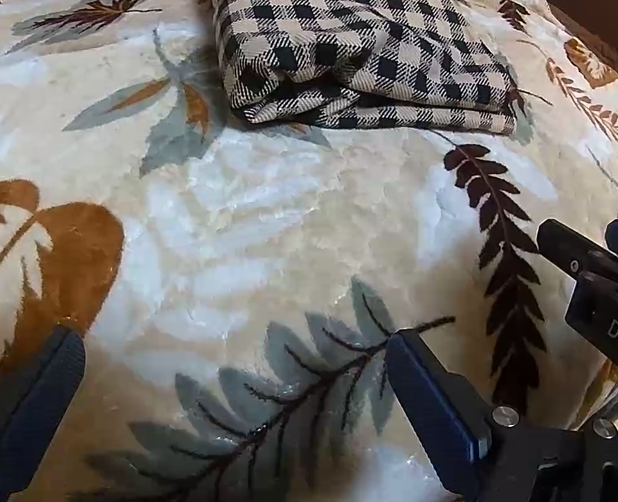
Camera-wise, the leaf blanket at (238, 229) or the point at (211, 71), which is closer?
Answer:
the leaf blanket at (238, 229)
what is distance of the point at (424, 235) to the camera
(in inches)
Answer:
7.5in
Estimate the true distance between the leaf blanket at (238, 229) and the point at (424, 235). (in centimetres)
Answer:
8.9cm
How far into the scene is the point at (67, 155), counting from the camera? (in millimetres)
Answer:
177mm
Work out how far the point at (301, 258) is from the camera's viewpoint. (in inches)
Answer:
6.7in
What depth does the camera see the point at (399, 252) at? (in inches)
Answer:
7.2in
